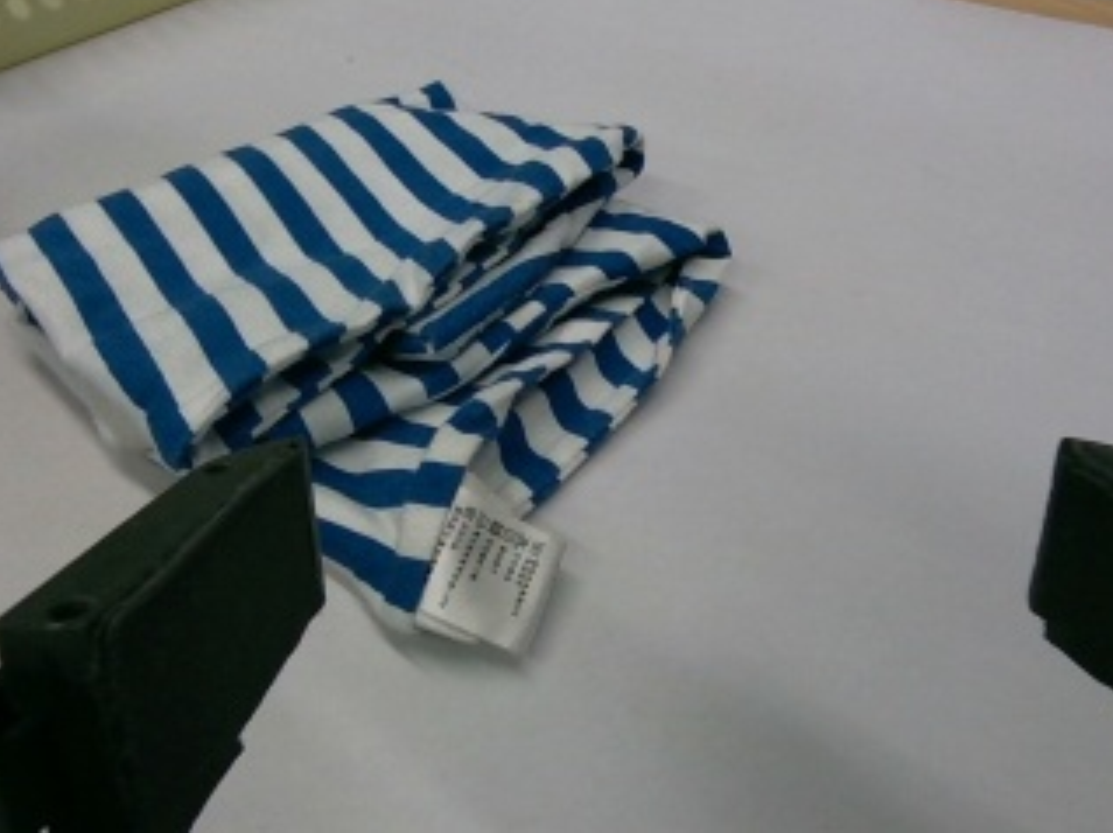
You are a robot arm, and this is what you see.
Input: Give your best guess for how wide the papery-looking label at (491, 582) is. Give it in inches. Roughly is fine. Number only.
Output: 1
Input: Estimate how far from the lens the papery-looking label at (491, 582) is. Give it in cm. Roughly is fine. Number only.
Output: 15
